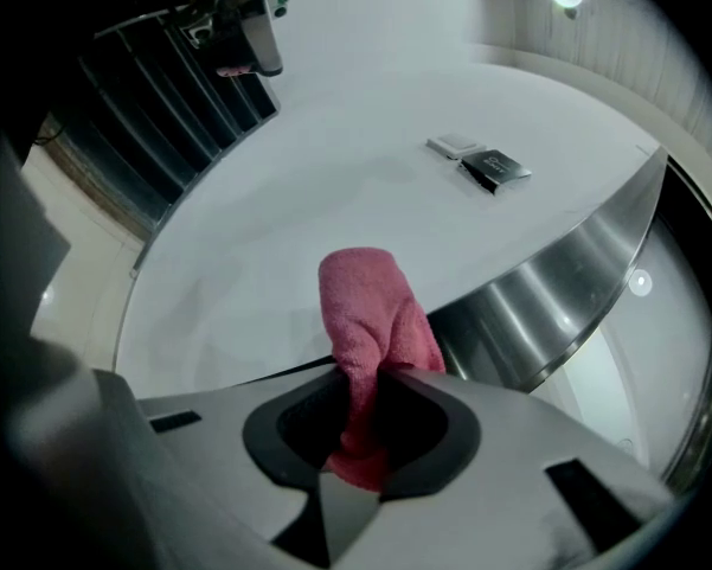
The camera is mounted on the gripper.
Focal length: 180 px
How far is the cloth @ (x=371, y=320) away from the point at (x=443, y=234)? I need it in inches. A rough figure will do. ~6 in
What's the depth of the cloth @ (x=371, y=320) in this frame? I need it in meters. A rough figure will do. ~0.10 m
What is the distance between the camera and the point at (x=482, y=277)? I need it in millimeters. ~159 mm
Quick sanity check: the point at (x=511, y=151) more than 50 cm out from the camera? No
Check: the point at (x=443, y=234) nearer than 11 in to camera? Yes
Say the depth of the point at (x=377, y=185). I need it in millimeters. ~266 mm
